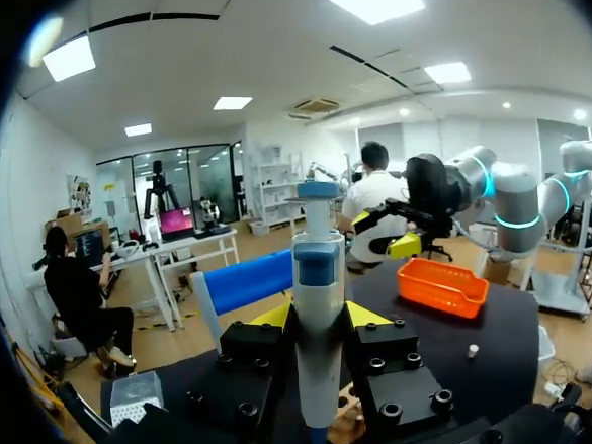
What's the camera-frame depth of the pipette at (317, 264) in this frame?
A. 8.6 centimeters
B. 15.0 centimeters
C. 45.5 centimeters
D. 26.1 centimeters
A. 8.6 centimeters
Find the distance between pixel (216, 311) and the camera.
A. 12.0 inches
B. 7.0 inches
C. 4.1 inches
A. 12.0 inches
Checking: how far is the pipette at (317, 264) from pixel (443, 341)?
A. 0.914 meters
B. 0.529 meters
B. 0.529 meters
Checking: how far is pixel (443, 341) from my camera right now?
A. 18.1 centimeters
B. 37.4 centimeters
B. 37.4 centimeters
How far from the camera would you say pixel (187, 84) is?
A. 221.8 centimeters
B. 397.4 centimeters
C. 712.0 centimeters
A. 221.8 centimeters
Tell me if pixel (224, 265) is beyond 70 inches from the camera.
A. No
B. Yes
B. Yes
